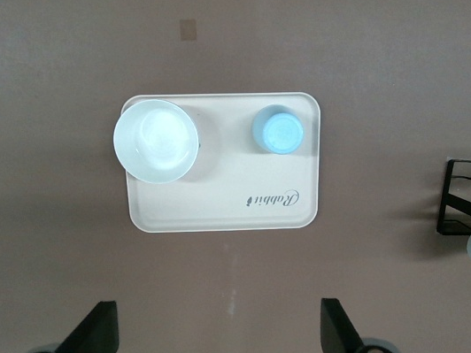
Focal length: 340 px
The bowl at 156,136 measures 12.0 cm across.
